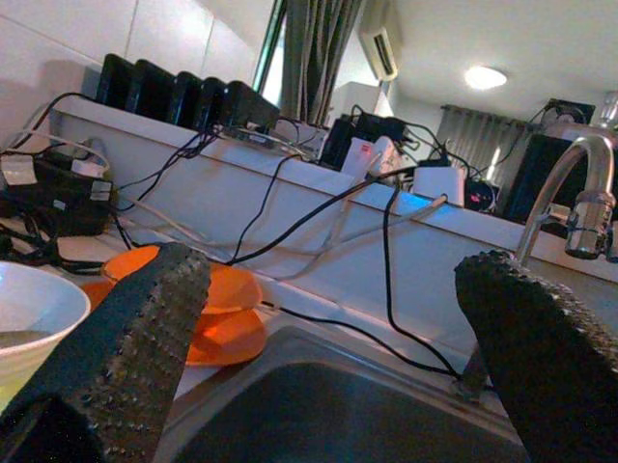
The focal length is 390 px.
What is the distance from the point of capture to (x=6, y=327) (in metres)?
0.314

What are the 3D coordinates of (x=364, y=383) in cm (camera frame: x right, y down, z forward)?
(7.2, 19.6, 49.6)

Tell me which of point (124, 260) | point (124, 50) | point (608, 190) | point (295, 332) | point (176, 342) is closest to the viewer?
point (176, 342)

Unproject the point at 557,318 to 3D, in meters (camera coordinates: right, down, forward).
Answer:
(0.045, 0.016, 0.070)

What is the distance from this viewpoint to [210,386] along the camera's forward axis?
0.382 m

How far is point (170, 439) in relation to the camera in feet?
0.980

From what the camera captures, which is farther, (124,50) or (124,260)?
(124,50)

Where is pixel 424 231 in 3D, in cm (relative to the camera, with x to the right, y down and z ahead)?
(16.4, 0.1, 54.9)

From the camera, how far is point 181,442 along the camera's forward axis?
0.301 metres

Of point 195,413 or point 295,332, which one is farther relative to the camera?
point 295,332

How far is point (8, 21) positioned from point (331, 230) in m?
0.680

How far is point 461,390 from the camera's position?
50.6 centimetres

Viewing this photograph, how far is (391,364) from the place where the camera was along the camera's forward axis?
0.542 m

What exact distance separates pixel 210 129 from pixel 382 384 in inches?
17.46

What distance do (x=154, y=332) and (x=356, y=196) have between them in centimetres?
51.3

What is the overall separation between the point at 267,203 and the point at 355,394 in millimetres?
312

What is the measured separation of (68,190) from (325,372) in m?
0.523

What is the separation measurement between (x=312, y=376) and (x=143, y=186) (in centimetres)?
47.5

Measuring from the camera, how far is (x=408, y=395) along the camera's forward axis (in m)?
0.485

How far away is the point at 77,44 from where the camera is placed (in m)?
0.796

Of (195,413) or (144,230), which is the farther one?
(144,230)

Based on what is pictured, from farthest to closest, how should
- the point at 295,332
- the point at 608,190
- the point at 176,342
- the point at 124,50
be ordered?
1. the point at 124,50
2. the point at 295,332
3. the point at 608,190
4. the point at 176,342

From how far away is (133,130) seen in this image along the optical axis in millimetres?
719
